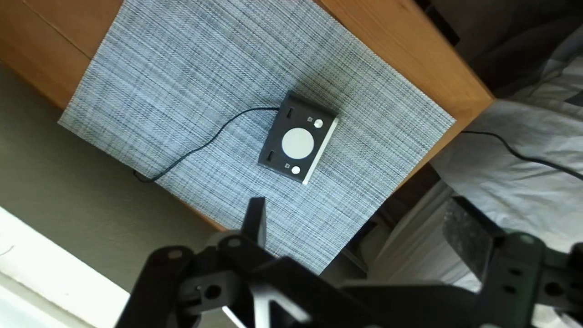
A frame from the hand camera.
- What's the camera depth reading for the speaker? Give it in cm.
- about 40.9 centimetres
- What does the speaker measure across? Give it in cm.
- about 7.0 centimetres
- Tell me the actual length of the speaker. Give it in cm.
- about 9.9 centimetres
